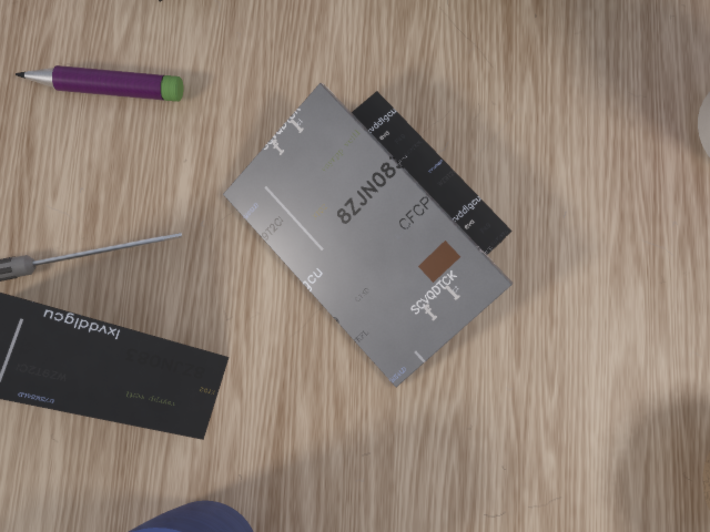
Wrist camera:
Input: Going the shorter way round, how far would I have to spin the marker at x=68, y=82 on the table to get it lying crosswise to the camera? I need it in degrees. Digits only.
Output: 5
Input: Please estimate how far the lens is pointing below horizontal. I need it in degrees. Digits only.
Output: 80
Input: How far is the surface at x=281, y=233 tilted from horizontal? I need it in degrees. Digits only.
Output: 25
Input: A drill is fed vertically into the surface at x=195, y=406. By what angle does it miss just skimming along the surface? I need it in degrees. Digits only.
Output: 54
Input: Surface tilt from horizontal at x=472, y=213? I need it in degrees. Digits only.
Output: 0
